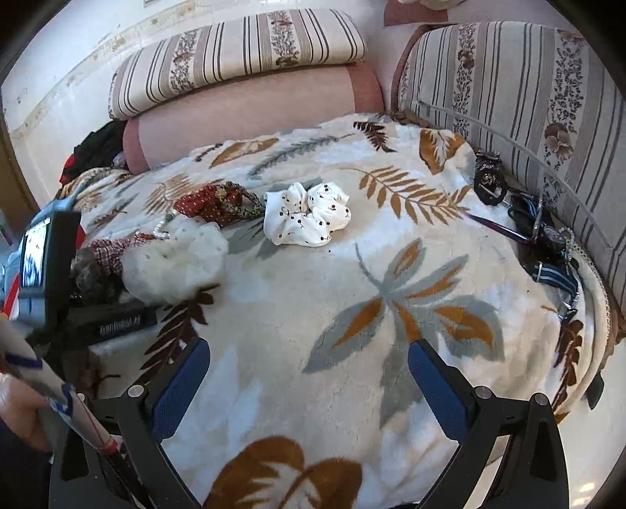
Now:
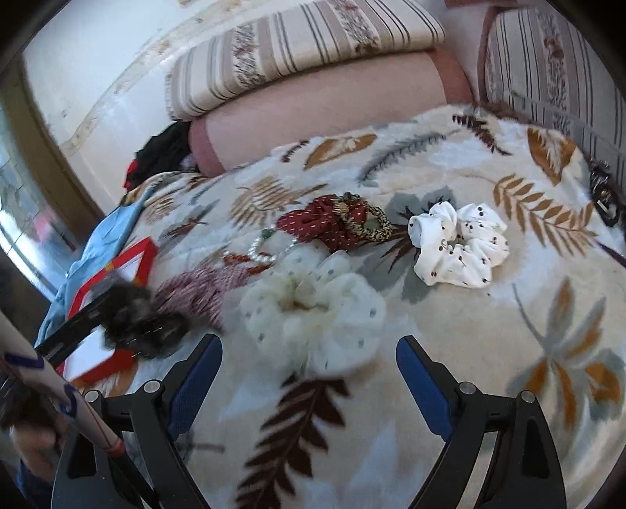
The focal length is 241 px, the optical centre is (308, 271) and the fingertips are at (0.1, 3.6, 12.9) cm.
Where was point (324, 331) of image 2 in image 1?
[184, 265]
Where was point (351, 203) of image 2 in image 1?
[230, 189]
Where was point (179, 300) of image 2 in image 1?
[99, 256]
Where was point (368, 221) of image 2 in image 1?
[244, 204]
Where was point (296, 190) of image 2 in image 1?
[198, 184]
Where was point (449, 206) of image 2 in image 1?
[299, 185]
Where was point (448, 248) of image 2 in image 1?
[289, 214]
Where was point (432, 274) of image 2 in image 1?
[279, 236]
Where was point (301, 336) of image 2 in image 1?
[170, 270]
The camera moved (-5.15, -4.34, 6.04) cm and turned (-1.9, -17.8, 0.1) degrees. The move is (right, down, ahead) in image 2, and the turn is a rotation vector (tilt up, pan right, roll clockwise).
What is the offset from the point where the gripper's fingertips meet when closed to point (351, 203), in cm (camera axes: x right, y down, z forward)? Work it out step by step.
Match in image 1: (230, 189)
Lens distortion: too large to triangulate
Depth by eye ≈ 22.9 cm
Right of the camera ≈ 4.2 cm
Down from the camera ≈ -6.7 cm
From the fingertips = (right, down, depth) - fingertips = (4.2, -6.7, 22.9) - (0.1, 3.6, 12.9) = (4.1, -10.3, 10.0) cm
Is that point where the fingertips would close? no
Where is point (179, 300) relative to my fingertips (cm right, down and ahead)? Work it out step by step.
Match in image 1: (99, 256)
Lens distortion: too large to triangulate
Depth by eye ≈ 19.0 cm
Right of the camera ≈ -11.4 cm
Down from the camera ≈ 2.6 cm
From the fingertips = (right, down, depth) - fingertips = (-11.4, 2.6, 19.0) - (0.1, 3.6, 12.9) = (-11.5, -1.0, 6.1) cm
Is that point where the fingertips would close? no
